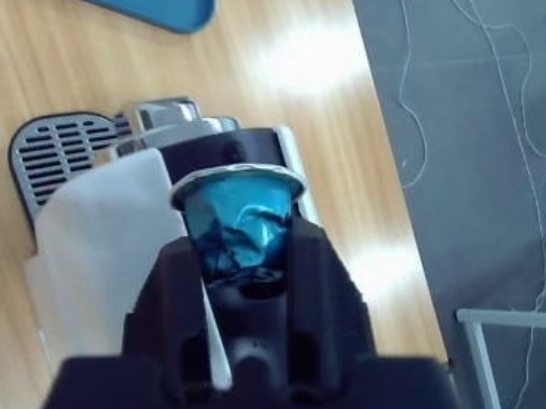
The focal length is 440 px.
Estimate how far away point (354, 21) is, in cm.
51.7
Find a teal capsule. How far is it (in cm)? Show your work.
Pixel: (239, 232)
Opposite edges: (238, 164), (241, 279)
Size in pixels = √((241 - 238)² + (279 - 164)²) = 115 px
Physical size ≈ 2.9 cm
Distance from the camera = focal length · physical size / size in pixels = 440 · 2.9 / 115 = 11.1 cm
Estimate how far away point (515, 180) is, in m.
2.21
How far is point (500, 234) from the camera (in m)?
2.09
